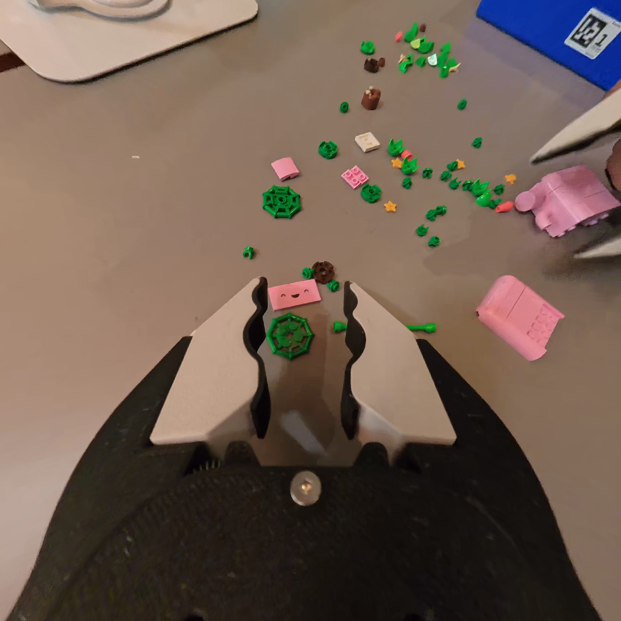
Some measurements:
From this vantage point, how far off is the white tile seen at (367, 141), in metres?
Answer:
0.227
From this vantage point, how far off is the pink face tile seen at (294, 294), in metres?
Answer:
0.170
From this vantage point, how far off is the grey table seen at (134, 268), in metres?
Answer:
0.165
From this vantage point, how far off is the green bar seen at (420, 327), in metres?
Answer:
0.173
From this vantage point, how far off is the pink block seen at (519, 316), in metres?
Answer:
0.180
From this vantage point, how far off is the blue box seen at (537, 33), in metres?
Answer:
0.321
